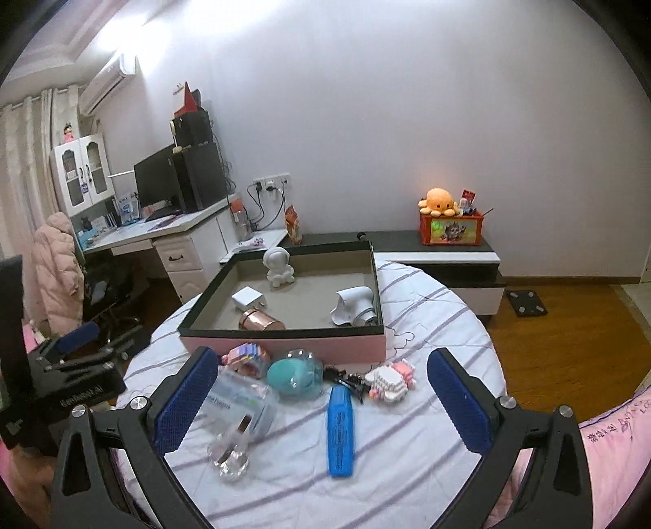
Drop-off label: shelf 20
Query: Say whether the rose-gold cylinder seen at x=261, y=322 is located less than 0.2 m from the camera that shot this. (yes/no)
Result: No.
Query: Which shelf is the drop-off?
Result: Shelf 20
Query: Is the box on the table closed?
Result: No, it's open.
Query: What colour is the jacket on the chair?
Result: Pink
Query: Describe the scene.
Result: A round table with a pale striped cover holds an open box and an assortment of small items, with dark gripper jaws in the foreground. Behind it are a desk with a monitor, a low cabinet with a plush toy on top, and a white wall. An air conditioner hangs high on the left.
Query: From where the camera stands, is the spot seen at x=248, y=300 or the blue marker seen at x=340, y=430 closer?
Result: blue marker
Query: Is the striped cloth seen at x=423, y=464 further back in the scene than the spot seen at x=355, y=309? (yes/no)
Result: No.
